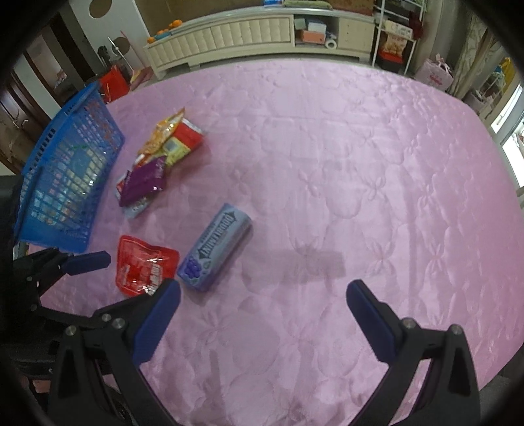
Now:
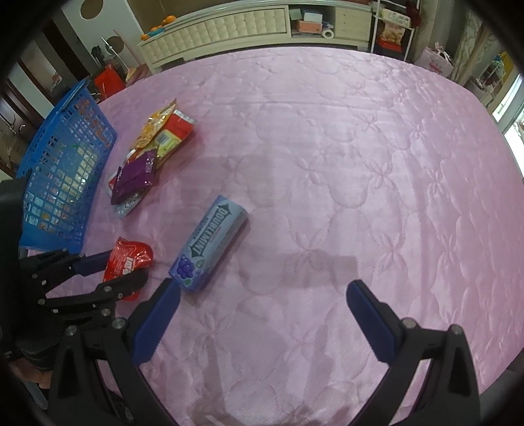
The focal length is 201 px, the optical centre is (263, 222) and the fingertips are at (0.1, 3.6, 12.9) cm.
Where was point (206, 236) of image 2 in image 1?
[213, 240]
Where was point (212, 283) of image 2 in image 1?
[217, 284]
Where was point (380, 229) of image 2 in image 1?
[372, 237]
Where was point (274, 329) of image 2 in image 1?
[273, 326]
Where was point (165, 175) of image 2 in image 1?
[173, 181]
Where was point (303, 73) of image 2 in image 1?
[306, 88]
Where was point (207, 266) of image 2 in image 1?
[213, 267]
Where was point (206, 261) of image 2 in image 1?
[213, 263]
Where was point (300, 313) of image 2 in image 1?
[297, 312]
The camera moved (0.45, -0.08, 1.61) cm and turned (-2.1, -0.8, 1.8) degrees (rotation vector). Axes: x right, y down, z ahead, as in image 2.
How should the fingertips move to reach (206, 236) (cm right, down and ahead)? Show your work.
Same point in image 1: (213, 240)
Lens distortion: small
Without the rotation = (213, 240) rotated by (2.1, 0.8, -1.8) degrees = (217, 234)
Parallax in x = 217 - 206 = 11 px
Pixels from centre = 217 - 263 = -46 px
Depth = (focal length × move right - pixels from centre × move ahead) / parallax = (201 × 0.45 - (-46) × 1.61) / 11 = (90.45 - (-74.06)) / 11 = 164.51 / 11 = 15.0 cm
Right of the camera = (x - centre x) × depth / focal length = (206 - 263) × 15.0 / 201 = -4.3 cm
Down from the camera = (y - centre y) × depth / focal length = (236 - 222) × 15.0 / 201 = 1.0 cm
From the fingertips = (right, down, depth) - fingertips = (-4.3, 1.0, 15.0) - (0.1, 3.6, 12.9) = (-4.4, -2.6, 2.1) cm
Would the fingertips close on that exact spot? no
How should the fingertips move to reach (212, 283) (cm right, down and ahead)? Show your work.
Same point in image 1: (217, 284)
Lens distortion: small
Without the rotation = (217, 284) rotated by (2.1, 0.8, -1.8) degrees = (222, 277)
Parallax in x = 222 - 212 = 10 px
Pixels from centre = 222 - 263 = -41 px
Depth = (focal length × move right - pixels from centre × move ahead) / parallax = (201 × 0.45 - (-41) × 1.61) / 10 = (90.45 - (-66.01)) / 10 = 156.46 / 10 = 15.6 cm
Right of the camera ≈ -4.2 cm
Down from the camera ≈ 5.1 cm
From the fingertips = (right, down, depth) - fingertips = (-4.2, 5.1, 15.6) - (0.1, 3.6, 12.9) = (-4.3, 1.5, 2.7) cm
Would the fingertips close on that exact spot? no
